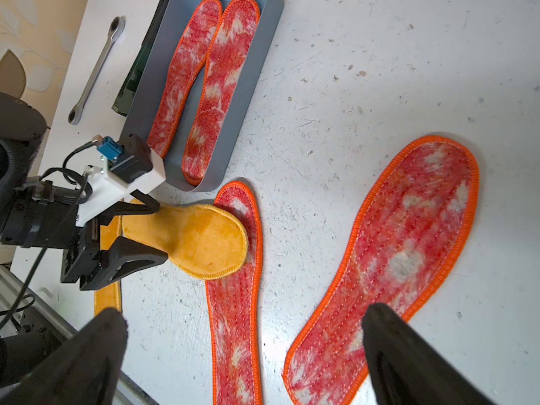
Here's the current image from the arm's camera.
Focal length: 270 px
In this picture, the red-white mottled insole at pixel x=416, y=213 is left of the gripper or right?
Right
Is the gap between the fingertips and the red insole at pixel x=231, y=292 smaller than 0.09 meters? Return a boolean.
False
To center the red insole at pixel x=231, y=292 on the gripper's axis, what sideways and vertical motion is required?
0.010 meters to the left, 0.152 meters down
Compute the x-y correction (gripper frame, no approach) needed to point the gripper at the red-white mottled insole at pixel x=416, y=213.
0.139 meters to the right, 0.037 meters down
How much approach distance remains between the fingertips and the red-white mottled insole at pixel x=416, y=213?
0.116 meters
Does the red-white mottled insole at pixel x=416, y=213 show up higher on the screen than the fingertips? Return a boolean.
True
